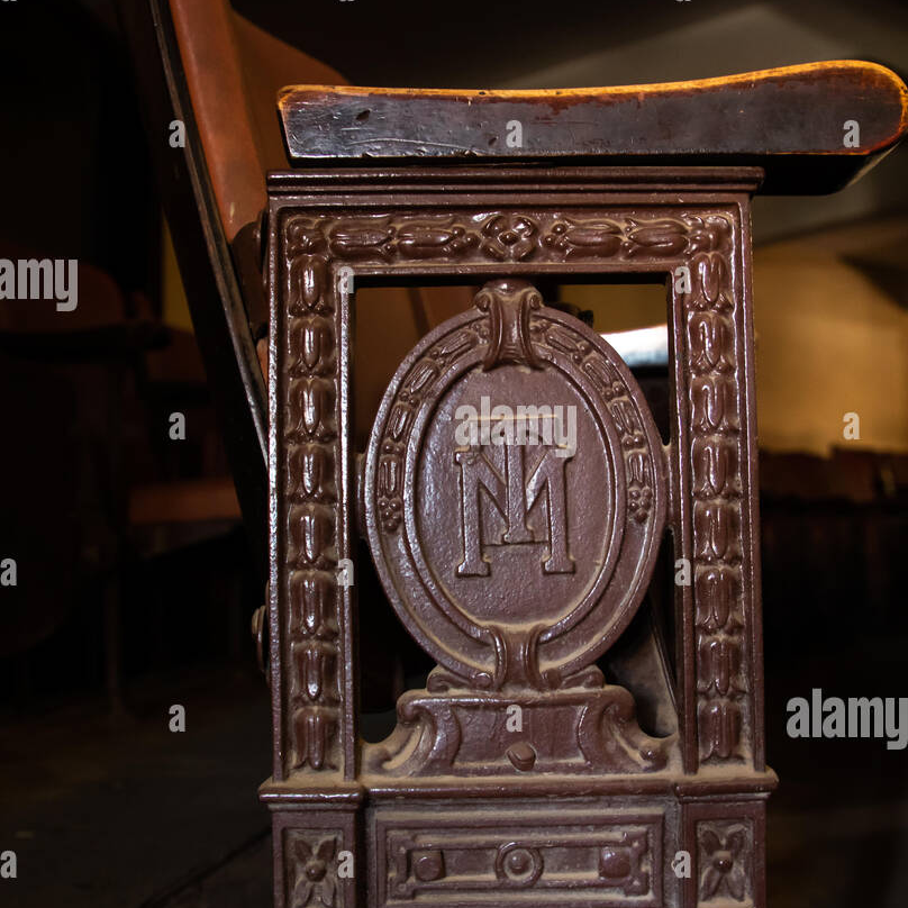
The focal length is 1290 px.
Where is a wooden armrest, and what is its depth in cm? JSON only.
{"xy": [620, 123], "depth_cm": 67.5}
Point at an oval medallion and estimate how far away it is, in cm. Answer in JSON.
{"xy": [515, 492], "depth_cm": 68.9}
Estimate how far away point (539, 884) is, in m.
0.687
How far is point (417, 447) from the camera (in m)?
0.688
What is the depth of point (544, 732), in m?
0.685
